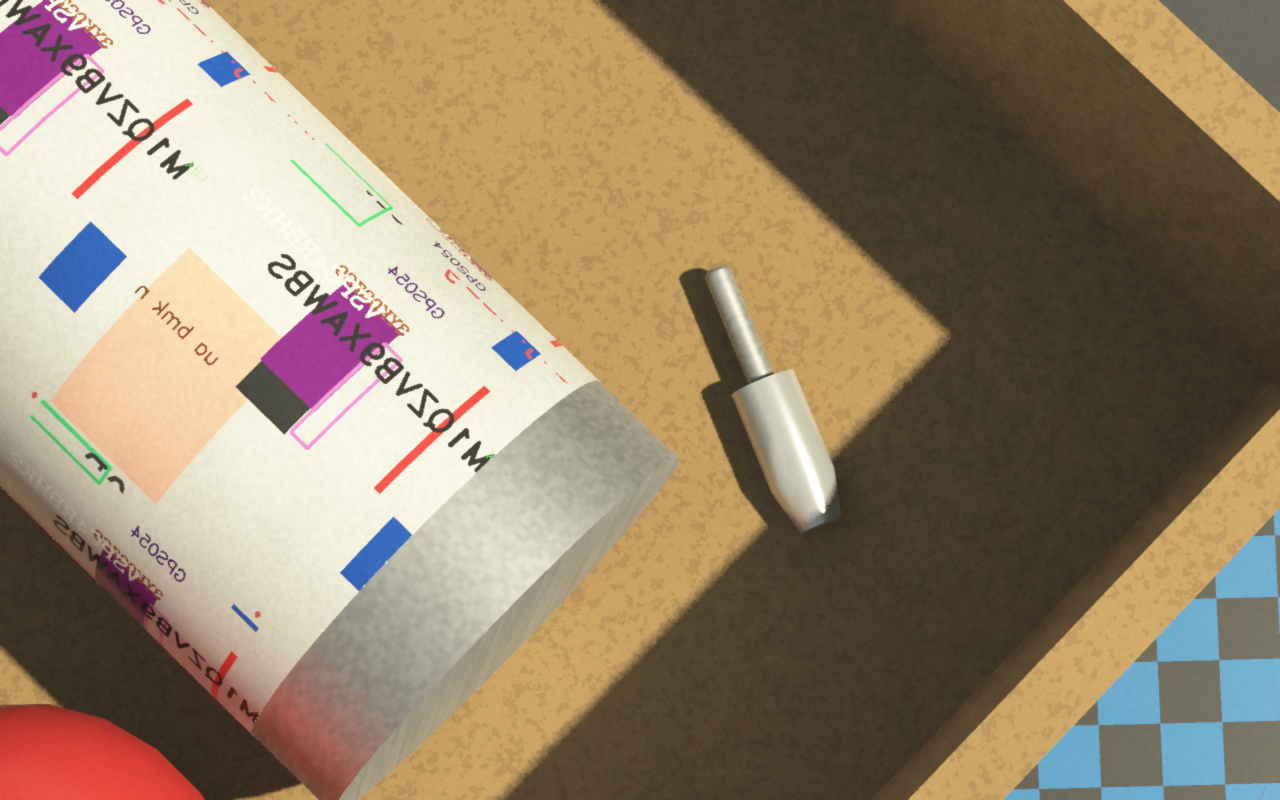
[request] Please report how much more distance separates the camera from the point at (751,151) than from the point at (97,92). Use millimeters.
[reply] 64
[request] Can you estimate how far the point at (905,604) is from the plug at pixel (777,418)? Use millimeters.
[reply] 33
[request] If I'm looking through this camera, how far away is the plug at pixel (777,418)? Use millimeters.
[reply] 464
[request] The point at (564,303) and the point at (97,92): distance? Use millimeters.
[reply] 88
